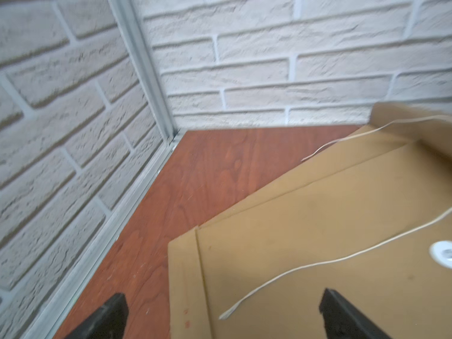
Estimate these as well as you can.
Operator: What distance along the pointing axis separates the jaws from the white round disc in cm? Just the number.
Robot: 6.9
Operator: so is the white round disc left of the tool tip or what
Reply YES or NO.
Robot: NO.
